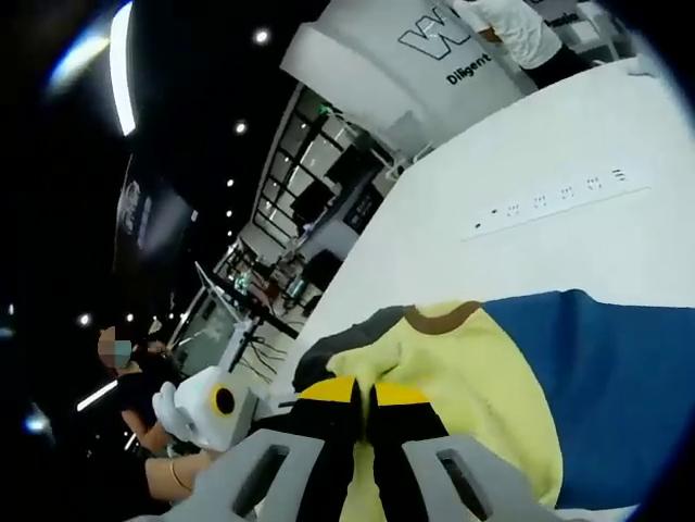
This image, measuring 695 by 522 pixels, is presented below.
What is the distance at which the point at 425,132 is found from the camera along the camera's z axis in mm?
1739

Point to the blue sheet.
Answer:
(608, 381)

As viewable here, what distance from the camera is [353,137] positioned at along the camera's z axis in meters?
2.20

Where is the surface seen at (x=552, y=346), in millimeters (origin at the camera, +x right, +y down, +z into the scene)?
(146, 56, 122)

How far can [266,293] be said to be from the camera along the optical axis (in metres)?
4.42

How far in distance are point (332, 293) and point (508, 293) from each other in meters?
0.48

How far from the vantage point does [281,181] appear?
4548 mm

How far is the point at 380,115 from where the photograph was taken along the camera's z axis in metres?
1.92

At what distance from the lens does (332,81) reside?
1.79m

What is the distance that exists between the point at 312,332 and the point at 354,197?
1.86 metres

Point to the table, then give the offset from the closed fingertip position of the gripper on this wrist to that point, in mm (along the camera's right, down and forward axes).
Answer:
[521,163], offset (267, -243, 163)

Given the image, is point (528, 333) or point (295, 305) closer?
point (528, 333)

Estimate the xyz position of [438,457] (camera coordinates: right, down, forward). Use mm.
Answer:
(23, 54, 48)

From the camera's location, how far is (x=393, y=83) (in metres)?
1.62

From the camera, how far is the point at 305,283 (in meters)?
4.10

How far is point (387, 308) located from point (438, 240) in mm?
142

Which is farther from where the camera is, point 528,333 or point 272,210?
point 272,210

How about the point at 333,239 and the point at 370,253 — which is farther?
the point at 333,239

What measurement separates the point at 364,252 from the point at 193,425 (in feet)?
1.88
